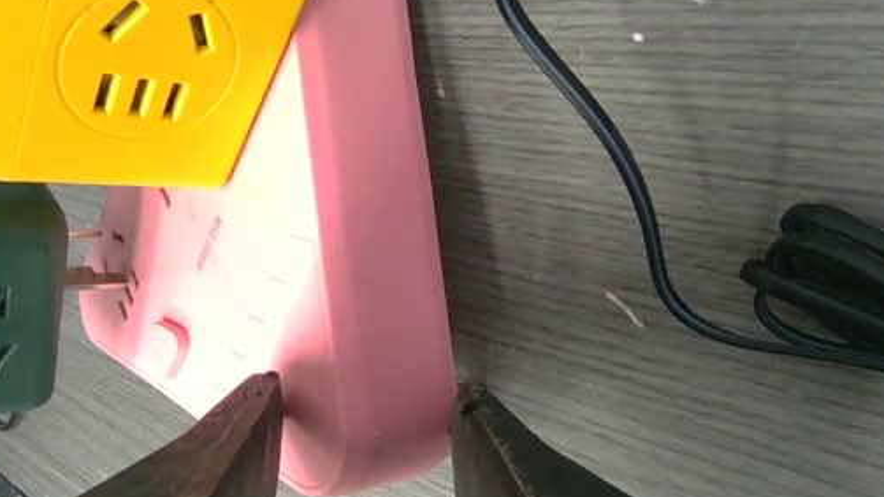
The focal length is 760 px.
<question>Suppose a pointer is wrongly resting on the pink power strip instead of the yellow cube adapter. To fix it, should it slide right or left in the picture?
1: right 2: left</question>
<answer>2</answer>
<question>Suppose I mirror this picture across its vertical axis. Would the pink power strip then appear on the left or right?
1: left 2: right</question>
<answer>2</answer>
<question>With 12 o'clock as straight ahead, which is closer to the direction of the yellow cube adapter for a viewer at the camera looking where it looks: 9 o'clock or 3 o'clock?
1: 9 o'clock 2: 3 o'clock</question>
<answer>1</answer>
